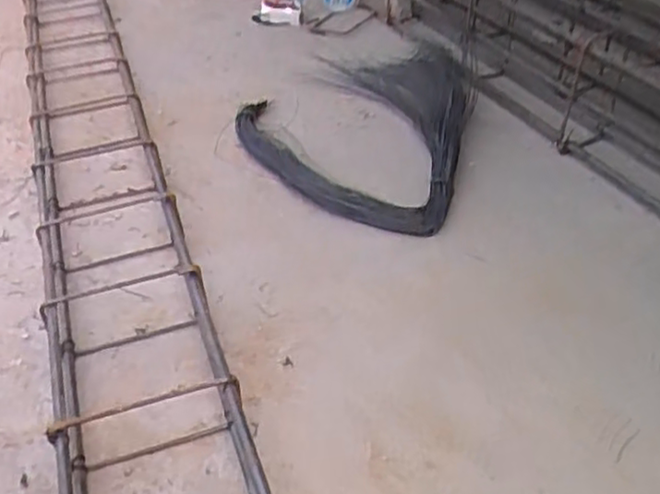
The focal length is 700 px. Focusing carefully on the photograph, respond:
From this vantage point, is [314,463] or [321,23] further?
[321,23]

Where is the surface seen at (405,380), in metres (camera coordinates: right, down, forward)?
(0.068, 0.120, 0.632)

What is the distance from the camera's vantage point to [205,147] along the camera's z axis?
0.952 metres

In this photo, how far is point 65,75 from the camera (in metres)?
1.187

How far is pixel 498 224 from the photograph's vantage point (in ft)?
2.608

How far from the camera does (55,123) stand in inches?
40.96

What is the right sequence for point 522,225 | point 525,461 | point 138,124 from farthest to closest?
point 138,124, point 522,225, point 525,461

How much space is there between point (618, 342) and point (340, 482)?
29.2cm

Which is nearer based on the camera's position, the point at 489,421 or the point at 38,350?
the point at 489,421

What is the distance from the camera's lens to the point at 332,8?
1226 millimetres

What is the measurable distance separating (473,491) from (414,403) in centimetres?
9.4

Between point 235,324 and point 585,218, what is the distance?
41.5 cm

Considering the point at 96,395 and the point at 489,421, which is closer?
the point at 489,421

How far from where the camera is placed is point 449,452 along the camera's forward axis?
0.567 metres

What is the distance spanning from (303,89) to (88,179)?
33.3 cm

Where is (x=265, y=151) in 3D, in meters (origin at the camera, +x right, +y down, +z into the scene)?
(-0.083, -0.122, 0.900)

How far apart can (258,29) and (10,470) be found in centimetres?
91.5

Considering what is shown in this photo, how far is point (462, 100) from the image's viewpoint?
2.964 feet

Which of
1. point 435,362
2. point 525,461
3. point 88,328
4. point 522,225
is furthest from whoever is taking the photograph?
point 522,225

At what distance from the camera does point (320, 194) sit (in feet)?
2.693

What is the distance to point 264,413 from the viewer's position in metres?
0.615

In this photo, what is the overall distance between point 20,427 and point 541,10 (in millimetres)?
922

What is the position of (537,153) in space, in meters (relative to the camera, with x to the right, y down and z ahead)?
(0.263, -0.119, 0.890)
